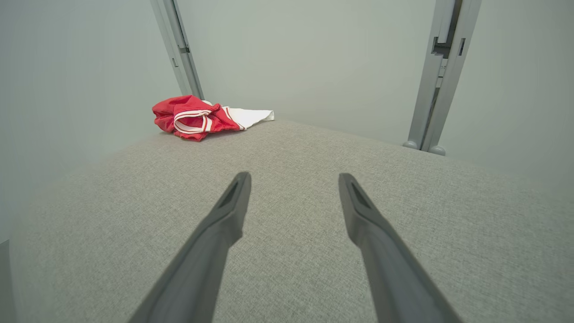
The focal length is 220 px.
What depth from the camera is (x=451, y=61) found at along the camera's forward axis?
1.606 feet

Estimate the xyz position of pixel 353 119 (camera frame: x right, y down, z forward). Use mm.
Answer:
(212, -131, 701)

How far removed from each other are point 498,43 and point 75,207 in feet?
2.669

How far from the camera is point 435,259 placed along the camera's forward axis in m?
0.188

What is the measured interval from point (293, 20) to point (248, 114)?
363mm

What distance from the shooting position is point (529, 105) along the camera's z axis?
439 mm

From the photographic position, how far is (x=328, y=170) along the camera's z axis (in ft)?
1.018

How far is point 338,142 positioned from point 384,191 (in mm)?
147

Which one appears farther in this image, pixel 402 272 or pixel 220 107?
pixel 220 107

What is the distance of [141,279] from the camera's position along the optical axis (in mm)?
210

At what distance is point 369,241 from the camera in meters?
0.074

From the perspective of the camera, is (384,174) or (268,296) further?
(384,174)

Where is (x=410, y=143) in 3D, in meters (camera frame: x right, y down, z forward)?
(0.353, -0.050, 0.631)

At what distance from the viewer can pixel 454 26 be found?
461 millimetres

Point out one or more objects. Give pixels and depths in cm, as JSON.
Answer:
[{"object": "wall posts", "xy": [442, 76], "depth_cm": 51.7}]

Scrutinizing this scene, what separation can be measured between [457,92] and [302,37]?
444 mm

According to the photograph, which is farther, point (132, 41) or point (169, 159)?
point (132, 41)

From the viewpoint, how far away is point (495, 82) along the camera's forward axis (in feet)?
1.501
